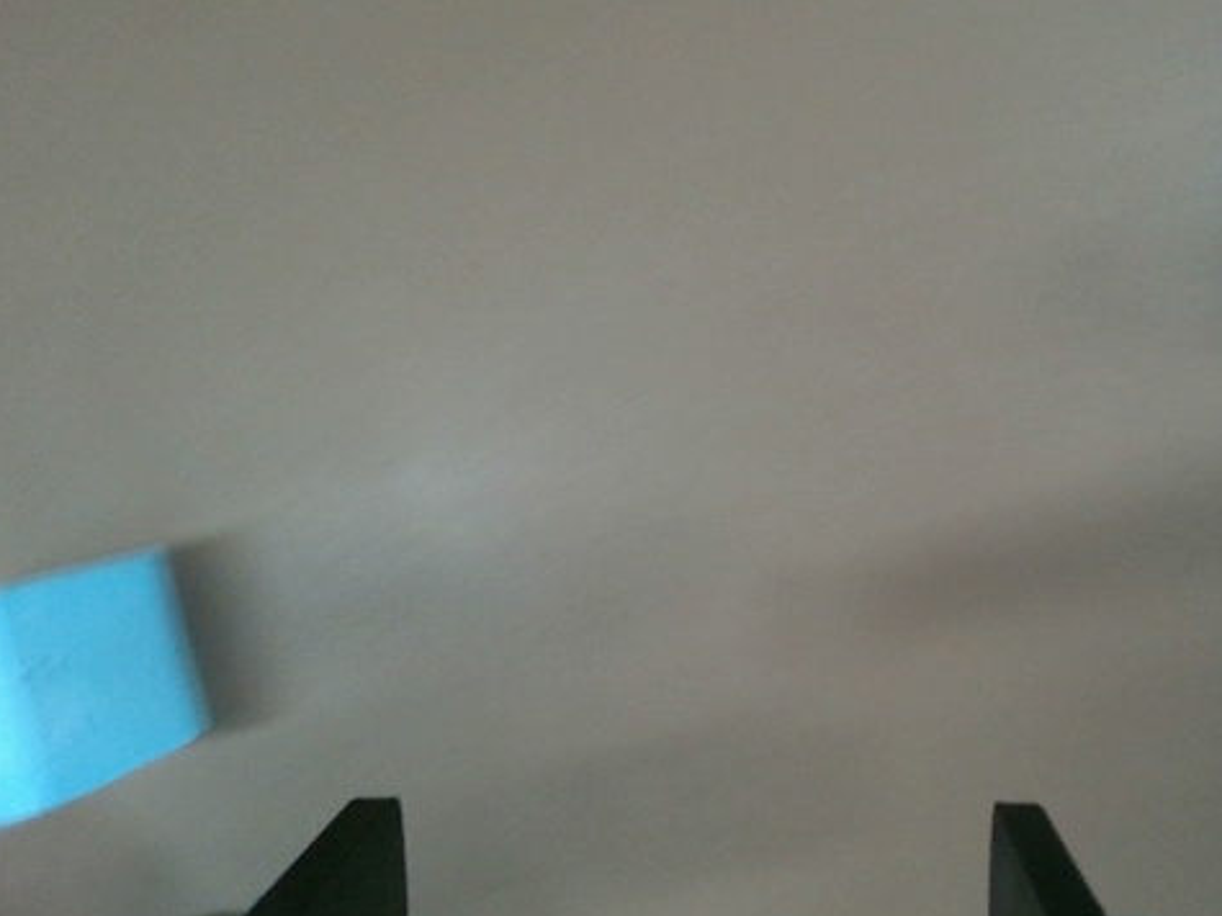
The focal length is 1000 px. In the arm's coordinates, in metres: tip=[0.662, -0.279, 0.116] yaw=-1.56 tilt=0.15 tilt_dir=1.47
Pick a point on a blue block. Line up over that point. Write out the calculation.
Blue block: at (63, 675)
Where the gripper would land: (785, 670)
Gap right in the picture ≈ -0.194 m
Gap up in the picture ≈ 0.006 m
Picture right, in the arm's axes = (cos(yaw), sin(yaw)) = (cos(-1.56), sin(-1.56)) = (0.011, -1.000)
Picture up, in the arm's axes = (-sin(yaw), cos(yaw)) = (1.000, 0.011)
Move = gap right * picture right + gap up * picture up = -0.194 * (0.011, -1.000) + 0.006 * (1.000, 0.011) = (0.004, 0.194) m
New position = tip + move = (0.662, -0.279) + (0.004, 0.194) = (0.666, -0.085) m
Length of the move = sqrt(0.004^2 + 0.194^2) = 0.194 m
Already lined up (within 0.02 m)? 0.194 >= 0.02, so no
